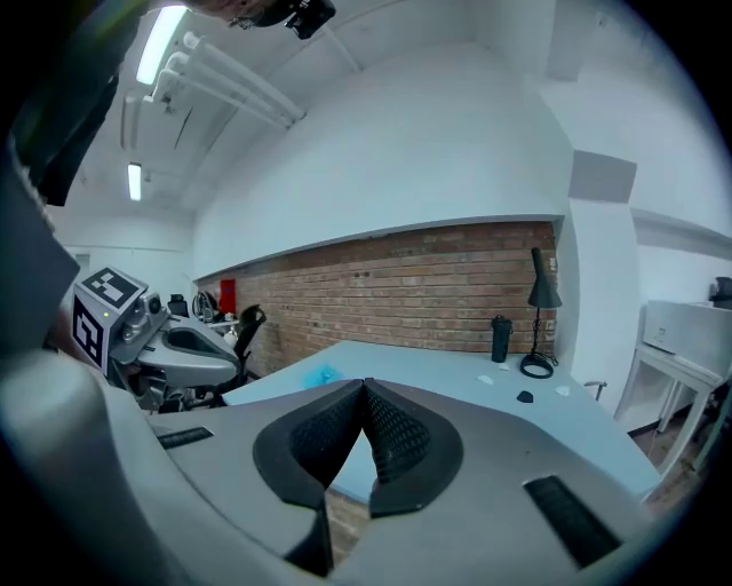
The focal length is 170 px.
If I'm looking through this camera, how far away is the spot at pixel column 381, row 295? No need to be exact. ~101 centimeters.
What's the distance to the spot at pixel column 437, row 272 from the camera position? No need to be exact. ~86 centimeters.
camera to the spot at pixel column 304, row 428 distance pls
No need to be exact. ~6 centimeters.
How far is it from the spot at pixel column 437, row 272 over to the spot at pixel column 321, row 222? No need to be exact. ~75 centimeters.
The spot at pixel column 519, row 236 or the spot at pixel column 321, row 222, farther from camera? The spot at pixel column 321, row 222.
